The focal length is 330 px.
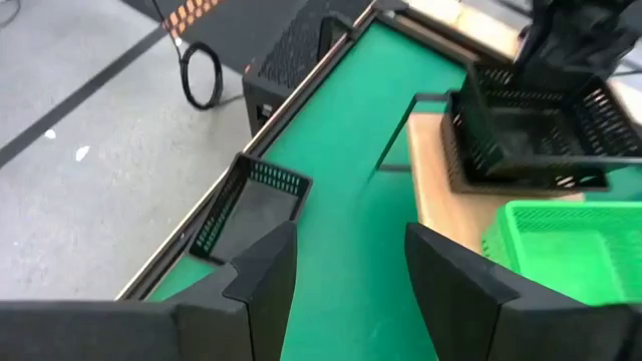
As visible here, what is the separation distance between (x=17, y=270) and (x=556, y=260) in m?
1.579

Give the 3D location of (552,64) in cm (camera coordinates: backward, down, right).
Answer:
(-30.1, -11.2, 21.5)

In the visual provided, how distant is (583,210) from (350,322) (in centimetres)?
28.7

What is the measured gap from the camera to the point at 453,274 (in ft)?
0.242

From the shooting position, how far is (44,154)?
1.323 meters

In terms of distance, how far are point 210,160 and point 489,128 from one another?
1253 millimetres

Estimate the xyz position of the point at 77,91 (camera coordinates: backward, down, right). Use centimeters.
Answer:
(-145.1, -41.7, -111.1)

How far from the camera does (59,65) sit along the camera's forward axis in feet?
4.898

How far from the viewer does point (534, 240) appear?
12.99 inches

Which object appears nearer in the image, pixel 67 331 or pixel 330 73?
pixel 67 331

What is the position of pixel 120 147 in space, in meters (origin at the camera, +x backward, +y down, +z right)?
(-1.365, -0.153, -0.858)

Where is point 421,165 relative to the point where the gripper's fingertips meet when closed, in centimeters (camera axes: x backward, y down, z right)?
(-25.1, -3.9, 9.9)

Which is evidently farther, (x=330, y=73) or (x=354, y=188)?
(x=330, y=73)

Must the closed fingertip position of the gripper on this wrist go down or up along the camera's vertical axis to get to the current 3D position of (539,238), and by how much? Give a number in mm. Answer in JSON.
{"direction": "down", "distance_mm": 37}

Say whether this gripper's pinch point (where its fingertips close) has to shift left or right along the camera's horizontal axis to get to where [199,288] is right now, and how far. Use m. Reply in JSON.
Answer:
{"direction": "left", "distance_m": 0.035}

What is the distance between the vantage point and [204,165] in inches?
53.71

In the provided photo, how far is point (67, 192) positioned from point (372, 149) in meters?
1.321

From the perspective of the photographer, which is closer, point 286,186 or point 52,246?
point 286,186

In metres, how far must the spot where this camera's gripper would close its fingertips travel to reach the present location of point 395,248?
0.382

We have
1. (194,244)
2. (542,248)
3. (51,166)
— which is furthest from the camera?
(51,166)

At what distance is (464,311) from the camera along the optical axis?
7.0 centimetres

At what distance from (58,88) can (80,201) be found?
581 millimetres

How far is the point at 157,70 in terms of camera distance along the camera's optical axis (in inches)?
60.23

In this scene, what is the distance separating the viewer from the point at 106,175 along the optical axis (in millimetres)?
1311

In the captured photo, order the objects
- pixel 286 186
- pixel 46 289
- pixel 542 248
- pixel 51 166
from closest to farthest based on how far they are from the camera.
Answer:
pixel 542 248
pixel 286 186
pixel 46 289
pixel 51 166

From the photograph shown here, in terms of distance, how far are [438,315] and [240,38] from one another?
5.864 feet

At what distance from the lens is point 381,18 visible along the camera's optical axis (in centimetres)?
64.6
